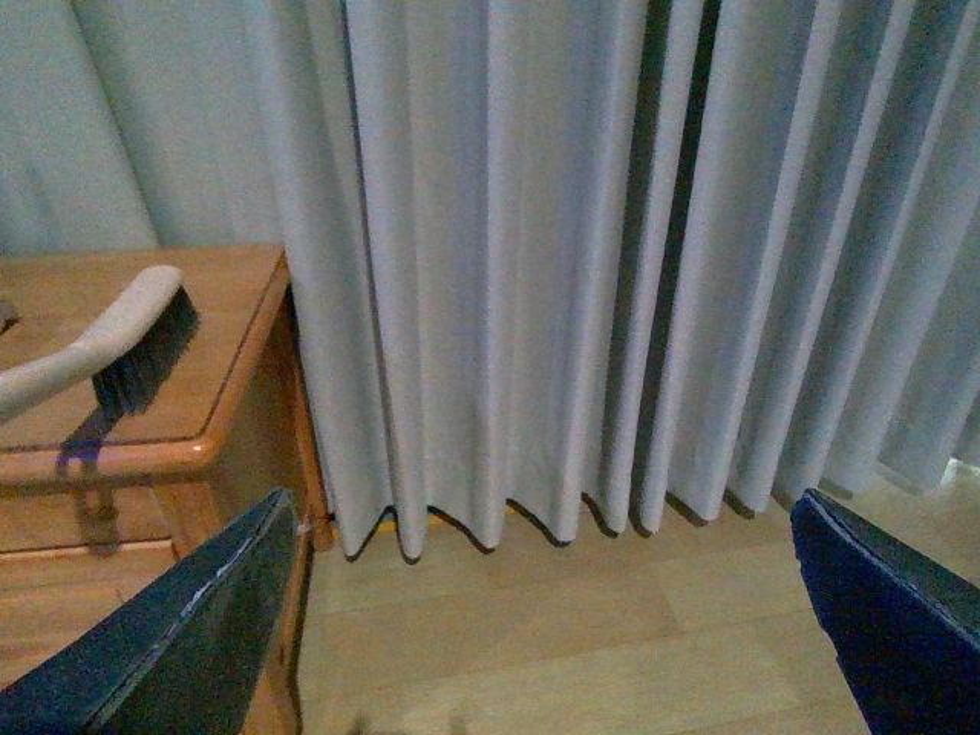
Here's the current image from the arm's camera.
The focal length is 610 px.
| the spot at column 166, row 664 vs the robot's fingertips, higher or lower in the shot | lower |
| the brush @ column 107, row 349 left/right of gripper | left |
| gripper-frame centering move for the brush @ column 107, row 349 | 0.27 meters left, 0.12 meters down |
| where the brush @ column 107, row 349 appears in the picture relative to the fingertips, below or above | above |
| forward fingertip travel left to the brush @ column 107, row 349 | 0.29 meters |
